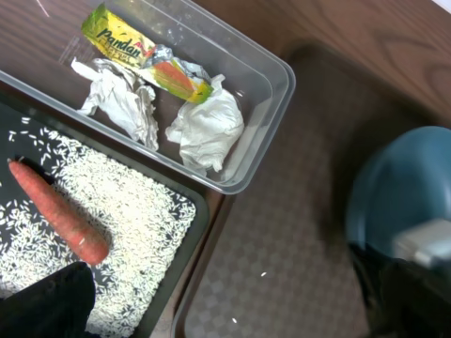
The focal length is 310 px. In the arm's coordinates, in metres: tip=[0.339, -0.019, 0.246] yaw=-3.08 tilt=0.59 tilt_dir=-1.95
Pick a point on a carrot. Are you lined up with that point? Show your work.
Carrot: at (81, 236)
Going straight down, the gripper lands at: (172, 214)
Offset right in the image: about -0.087 m
Offset up in the image: about -0.019 m
Image right, in the arm's axes = (cos(yaw), sin(yaw)) = (cos(-3.08), sin(-3.08)) = (-0.998, -0.062)
Image up, in the arm's axes = (-sin(yaw), cos(yaw)) = (0.062, -0.998)
Move = offset right * image right + offset up * image up = -0.087 * (-0.998, -0.062) + (-0.019) * (0.062, -0.998) = (0.086, 0.024) m
Goal = tip + move = (0.339, -0.019) + (0.086, 0.024) = (0.425, 0.005) m
Distance to move = sqrt(0.086^2 + 0.024^2) = 0.089 m
Lined up (within 0.02 m)? 0.089 >= 0.02, so no
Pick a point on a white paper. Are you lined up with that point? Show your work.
White paper: at (121, 94)
Going straight down, the gripper lands at: (172, 214)
Offset right in the image: about -0.053 m
Offset up in the image: about 0.118 m
Image right, in the arm's axes = (cos(yaw), sin(yaw)) = (cos(-3.08), sin(-3.08)) = (-0.998, -0.062)
Image up, in the arm's axes = (-sin(yaw), cos(yaw)) = (0.062, -0.998)
Move = offset right * image right + offset up * image up = -0.053 * (-0.998, -0.062) + 0.118 * (0.062, -0.998) = (0.060, -0.114) m
Goal = tip + move = (0.339, -0.019) + (0.060, -0.114) = (0.399, -0.133) m
Distance to move = sqrt(0.060^2 + (-0.114)^2) = 0.129 m
Lined up (within 0.02 m)? 0.129 >= 0.02, so no
